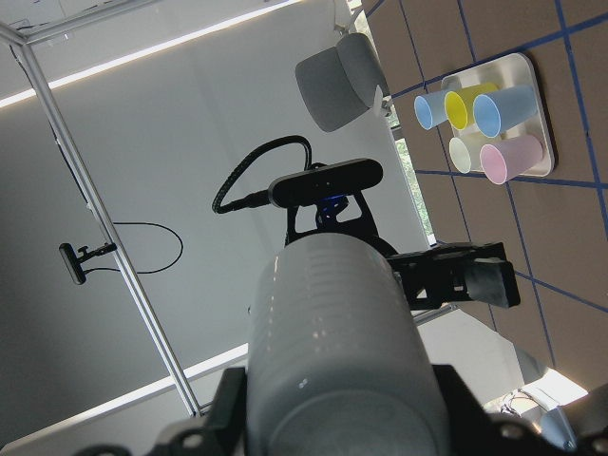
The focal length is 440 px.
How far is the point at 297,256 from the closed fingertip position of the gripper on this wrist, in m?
0.05

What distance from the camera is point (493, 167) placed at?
795 millimetres

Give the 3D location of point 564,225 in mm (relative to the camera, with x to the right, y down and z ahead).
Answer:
(469, -4, 799)

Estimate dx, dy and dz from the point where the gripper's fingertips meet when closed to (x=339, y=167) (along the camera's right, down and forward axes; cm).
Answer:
(1.3, -10.3, 17.0)

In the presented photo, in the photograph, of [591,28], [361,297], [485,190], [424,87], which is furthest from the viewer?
[424,87]

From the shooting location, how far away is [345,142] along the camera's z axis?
240.4 centimetres

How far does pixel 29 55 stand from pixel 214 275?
1.54m

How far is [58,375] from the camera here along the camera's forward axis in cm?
252.3

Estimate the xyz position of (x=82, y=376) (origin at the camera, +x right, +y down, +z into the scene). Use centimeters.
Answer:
(-128.8, 85.6, 253.6)

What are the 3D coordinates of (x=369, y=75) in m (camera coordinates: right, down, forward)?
(0.294, -0.713, 2.064)

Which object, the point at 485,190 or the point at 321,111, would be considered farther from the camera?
the point at 321,111

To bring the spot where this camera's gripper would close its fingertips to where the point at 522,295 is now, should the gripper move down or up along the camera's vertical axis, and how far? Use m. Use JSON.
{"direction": "down", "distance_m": 0.102}

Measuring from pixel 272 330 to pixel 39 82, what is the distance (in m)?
1.31

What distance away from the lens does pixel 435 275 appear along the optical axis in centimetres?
26.2

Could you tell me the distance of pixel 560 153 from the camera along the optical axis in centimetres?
73.9

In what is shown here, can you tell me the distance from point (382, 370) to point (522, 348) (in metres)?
1.20

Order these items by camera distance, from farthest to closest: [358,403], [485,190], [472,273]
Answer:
[485,190] → [472,273] → [358,403]

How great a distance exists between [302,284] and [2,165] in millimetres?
2639

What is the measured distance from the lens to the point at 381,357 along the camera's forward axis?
0.380ft

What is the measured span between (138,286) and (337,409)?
1.30 m

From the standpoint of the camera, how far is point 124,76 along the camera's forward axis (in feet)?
7.38

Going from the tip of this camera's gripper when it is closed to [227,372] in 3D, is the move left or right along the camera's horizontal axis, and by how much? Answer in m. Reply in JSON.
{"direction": "left", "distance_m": 0.038}

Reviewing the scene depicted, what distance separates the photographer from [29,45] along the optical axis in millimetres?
1180

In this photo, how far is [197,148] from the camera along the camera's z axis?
235.7 cm

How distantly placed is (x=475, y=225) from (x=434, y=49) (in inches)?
17.38

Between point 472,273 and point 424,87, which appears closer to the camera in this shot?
point 472,273
